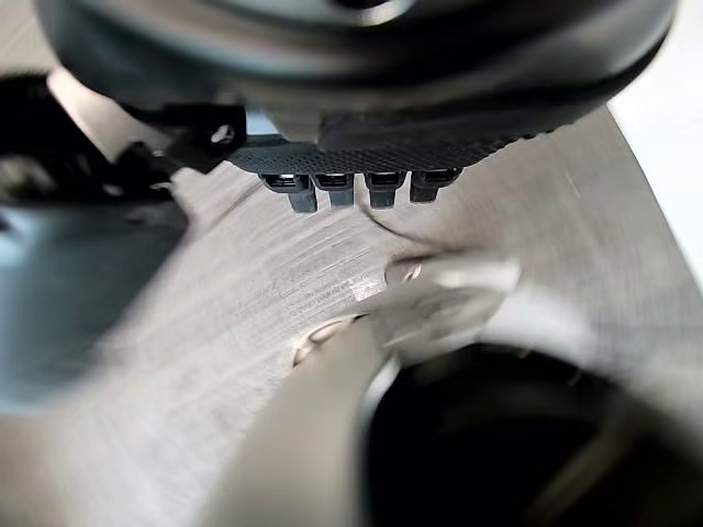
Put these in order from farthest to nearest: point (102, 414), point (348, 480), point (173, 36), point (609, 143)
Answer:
point (102, 414)
point (609, 143)
point (348, 480)
point (173, 36)

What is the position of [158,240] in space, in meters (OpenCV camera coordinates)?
(-0.043, -0.006, 0.072)

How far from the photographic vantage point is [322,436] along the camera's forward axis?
5.85 inches

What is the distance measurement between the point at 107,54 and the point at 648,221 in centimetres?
70.0

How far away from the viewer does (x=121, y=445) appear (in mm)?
743

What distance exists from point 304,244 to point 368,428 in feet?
1.616

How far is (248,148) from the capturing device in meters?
0.064

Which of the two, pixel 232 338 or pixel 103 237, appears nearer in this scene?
pixel 103 237

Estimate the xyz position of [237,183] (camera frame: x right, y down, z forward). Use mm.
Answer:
(-233, -163, 650)

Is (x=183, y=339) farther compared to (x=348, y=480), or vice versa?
(x=183, y=339)

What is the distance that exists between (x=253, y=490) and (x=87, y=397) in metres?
0.860

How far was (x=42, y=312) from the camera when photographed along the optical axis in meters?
0.067

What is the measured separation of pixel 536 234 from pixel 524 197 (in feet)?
0.217

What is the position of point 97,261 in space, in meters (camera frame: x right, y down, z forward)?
(-0.054, -0.001, 0.069)

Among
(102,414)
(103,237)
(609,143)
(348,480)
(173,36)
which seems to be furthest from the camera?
(102,414)

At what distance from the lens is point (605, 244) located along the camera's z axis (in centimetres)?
54.5

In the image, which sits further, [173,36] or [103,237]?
[103,237]

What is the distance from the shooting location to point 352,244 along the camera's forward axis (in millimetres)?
618

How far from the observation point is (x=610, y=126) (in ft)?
1.729

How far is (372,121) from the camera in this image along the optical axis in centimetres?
5.2

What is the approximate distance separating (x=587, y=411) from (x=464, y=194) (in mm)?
444

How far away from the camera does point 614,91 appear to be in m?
0.053

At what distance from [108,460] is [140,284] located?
96.0 centimetres
